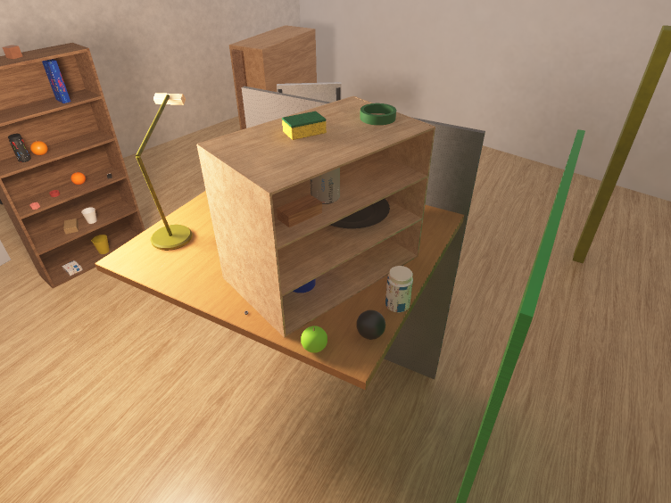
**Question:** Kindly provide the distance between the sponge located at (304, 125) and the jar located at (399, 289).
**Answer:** Around 0.47 metres.

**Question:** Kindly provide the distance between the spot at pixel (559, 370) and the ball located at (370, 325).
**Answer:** Around 1.52 metres.

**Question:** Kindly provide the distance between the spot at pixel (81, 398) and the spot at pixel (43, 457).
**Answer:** Around 0.28 metres.

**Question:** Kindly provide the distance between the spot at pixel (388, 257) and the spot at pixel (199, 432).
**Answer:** Around 1.18 metres.

